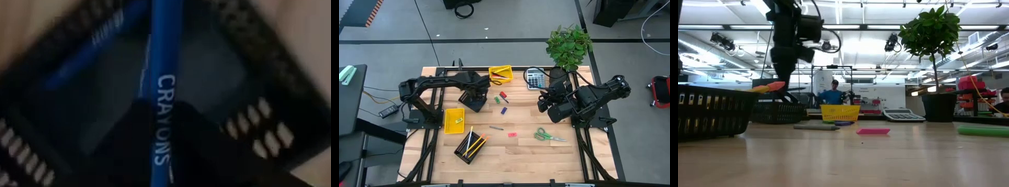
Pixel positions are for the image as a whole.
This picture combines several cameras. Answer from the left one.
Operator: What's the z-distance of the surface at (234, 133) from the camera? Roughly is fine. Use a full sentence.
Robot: From where the picture was taken, the surface at (234, 133) is about 20 centimetres away.
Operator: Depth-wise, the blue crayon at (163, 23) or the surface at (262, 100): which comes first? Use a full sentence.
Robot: Out of the blue crayon at (163, 23) and the surface at (262, 100), closest to the camera is the blue crayon at (163, 23).
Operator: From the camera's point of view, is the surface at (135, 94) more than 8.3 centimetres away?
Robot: yes
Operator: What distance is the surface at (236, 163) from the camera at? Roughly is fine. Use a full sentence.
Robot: The range from the camera to the surface at (236, 163) is 7 centimetres.
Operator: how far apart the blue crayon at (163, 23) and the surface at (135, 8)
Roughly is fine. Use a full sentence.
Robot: Taking depth into account, the blue crayon at (163, 23) and the surface at (135, 8) are 10 centimetres apart.
